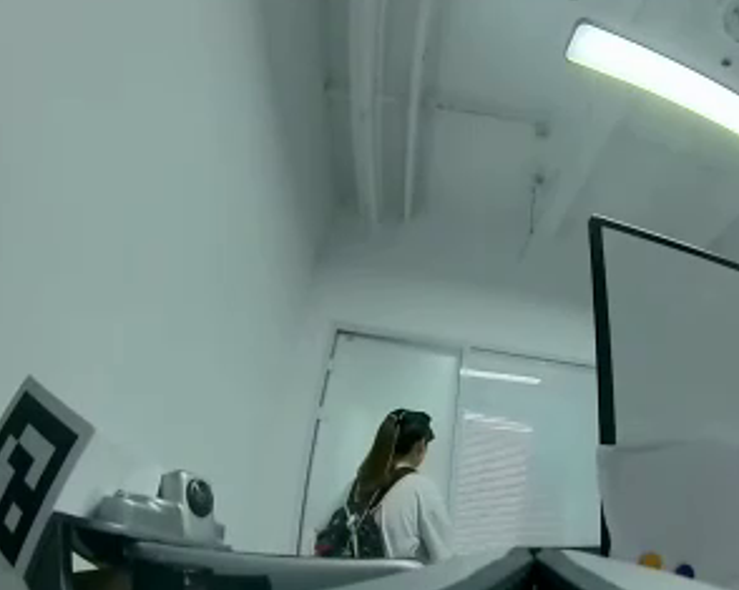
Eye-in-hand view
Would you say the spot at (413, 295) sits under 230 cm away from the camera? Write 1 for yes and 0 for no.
0
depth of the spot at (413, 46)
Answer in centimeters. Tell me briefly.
The depth of the spot at (413, 46) is 206.6 cm.
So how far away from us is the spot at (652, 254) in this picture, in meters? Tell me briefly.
The camera is separated from the spot at (652, 254) by 0.564 m.
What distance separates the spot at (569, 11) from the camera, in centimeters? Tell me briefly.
The spot at (569, 11) lies at roughly 176.0 cm from the camera.
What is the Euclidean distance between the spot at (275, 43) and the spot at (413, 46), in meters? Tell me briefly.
The spot at (413, 46) lies at a distance from the spot at (275, 43) of about 0.734 m.
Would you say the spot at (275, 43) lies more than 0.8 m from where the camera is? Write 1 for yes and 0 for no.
1
